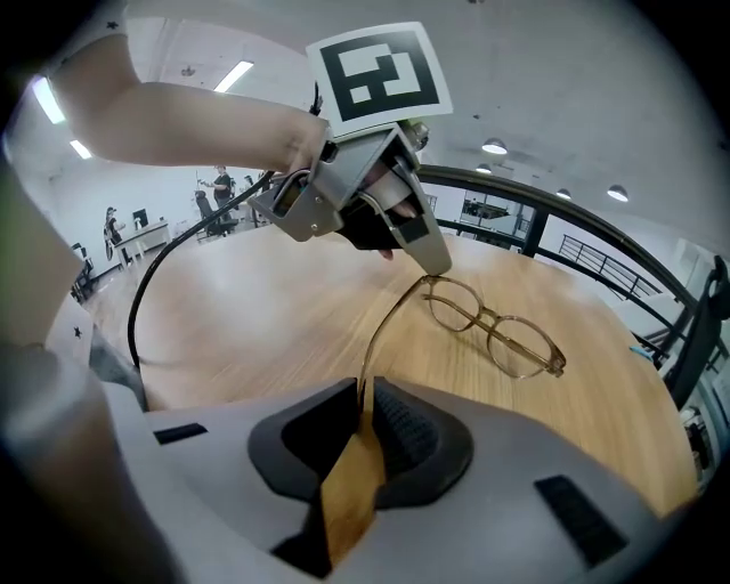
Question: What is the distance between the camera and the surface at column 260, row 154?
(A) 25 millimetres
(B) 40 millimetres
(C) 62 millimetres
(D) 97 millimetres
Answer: (D)

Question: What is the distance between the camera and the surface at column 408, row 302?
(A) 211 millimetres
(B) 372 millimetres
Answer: (A)

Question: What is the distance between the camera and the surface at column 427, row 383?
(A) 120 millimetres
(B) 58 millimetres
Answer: (A)

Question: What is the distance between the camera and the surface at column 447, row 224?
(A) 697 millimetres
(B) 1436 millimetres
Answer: (A)

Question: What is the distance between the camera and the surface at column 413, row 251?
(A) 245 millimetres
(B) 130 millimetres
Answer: (B)

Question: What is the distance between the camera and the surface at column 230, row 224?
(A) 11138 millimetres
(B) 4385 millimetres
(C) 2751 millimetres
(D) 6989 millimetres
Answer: (C)

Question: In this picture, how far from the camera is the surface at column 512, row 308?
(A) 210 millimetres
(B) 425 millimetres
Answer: (A)

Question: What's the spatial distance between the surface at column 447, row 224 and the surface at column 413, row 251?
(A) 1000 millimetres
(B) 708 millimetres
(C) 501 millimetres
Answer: (B)

